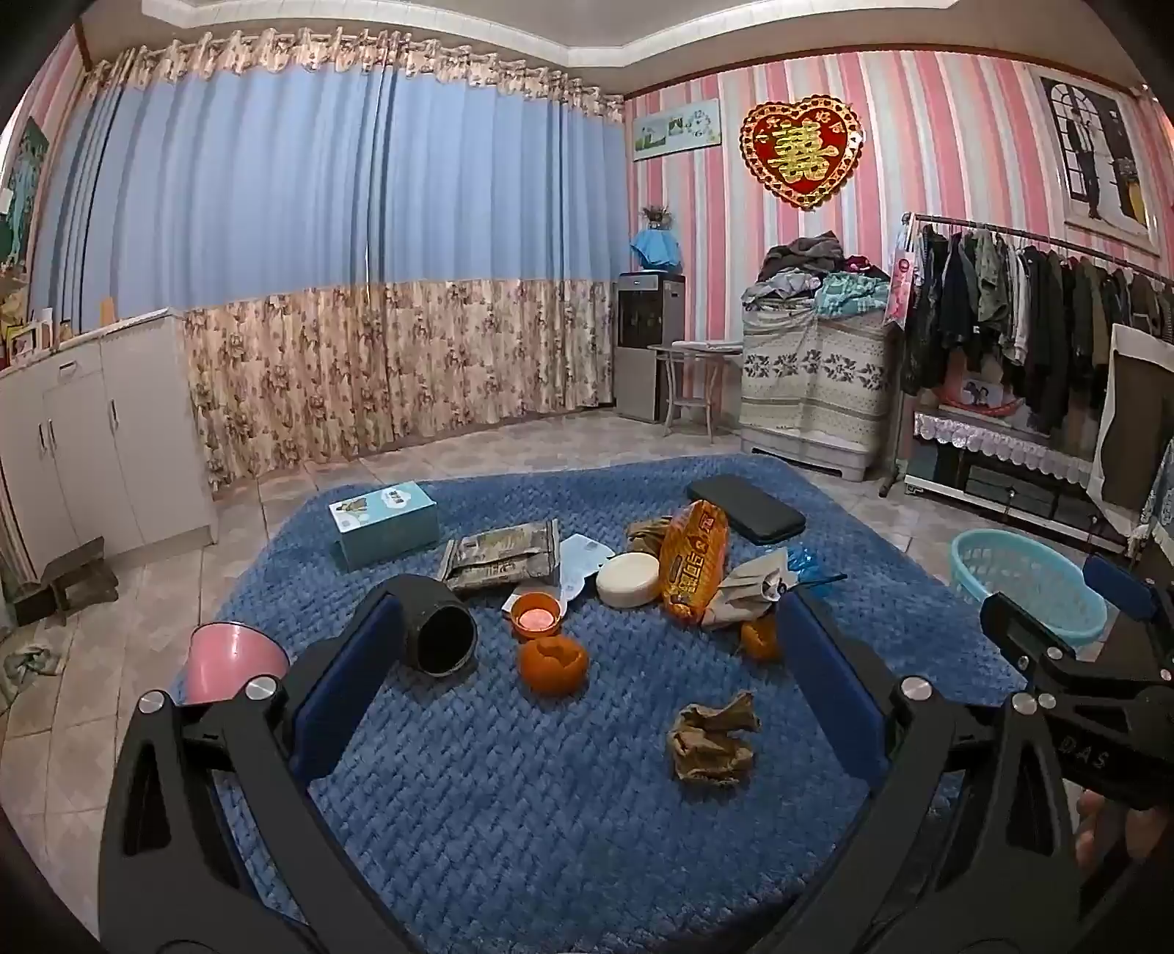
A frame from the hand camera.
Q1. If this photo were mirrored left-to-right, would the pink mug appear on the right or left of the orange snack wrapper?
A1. Right

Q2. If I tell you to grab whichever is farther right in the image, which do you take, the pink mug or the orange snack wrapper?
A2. The orange snack wrapper

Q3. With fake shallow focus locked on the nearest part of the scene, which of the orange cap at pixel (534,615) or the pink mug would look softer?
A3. The orange cap

